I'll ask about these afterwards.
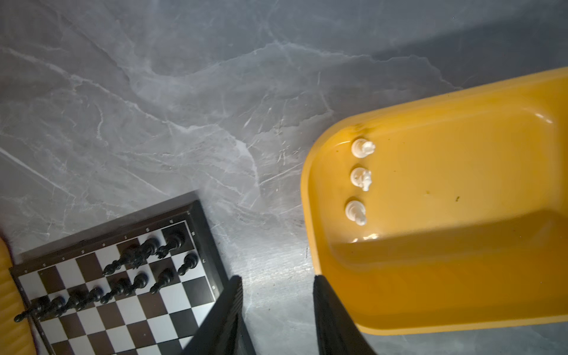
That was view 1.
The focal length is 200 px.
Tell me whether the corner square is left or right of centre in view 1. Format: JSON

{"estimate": "left"}

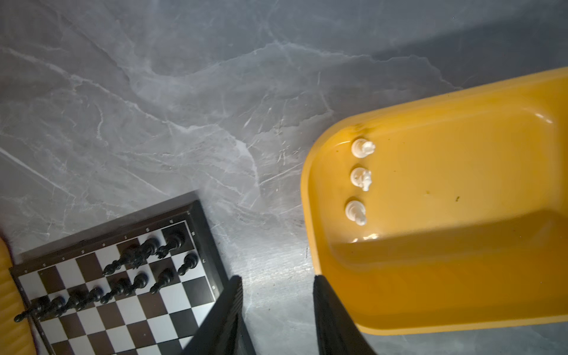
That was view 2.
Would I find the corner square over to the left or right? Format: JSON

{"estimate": "left"}

